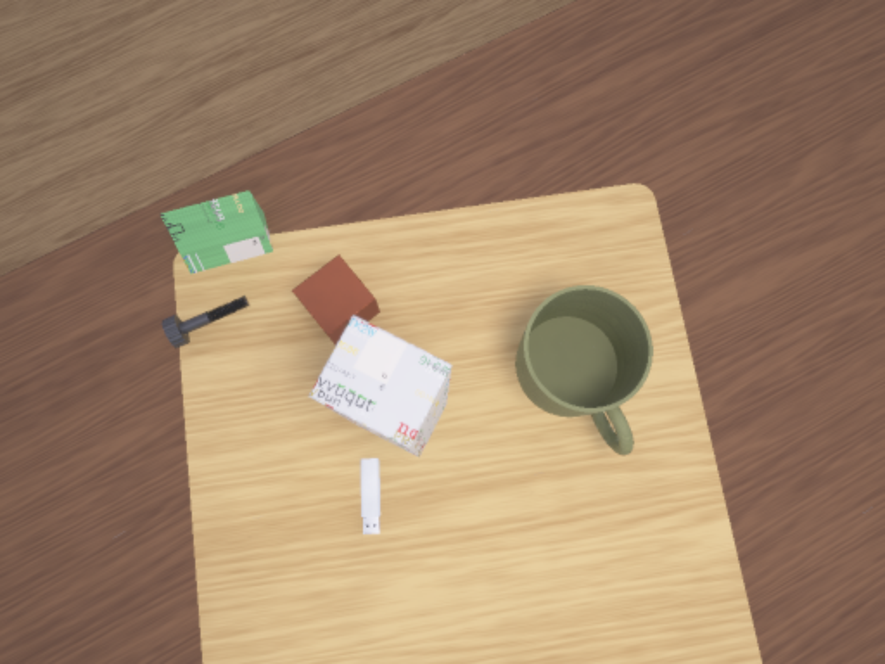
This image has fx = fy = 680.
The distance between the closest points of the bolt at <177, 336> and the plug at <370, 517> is 15 centimeters.
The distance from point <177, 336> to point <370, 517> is 20 centimeters.
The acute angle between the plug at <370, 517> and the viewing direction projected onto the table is 5 deg.
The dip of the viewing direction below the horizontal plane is 78 deg.
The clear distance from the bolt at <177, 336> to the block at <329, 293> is 4 centimeters.
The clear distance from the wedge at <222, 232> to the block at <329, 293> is 5 centimeters.
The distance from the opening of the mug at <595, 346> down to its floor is 7 centimeters.
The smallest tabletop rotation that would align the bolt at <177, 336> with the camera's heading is 63 deg.
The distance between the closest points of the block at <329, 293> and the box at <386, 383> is 4 centimeters.
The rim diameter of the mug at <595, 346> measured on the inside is 8 centimeters.
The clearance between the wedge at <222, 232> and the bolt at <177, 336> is 3 centimeters.
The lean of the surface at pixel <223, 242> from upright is 38 deg.
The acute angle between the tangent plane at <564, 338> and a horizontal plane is 0 deg.
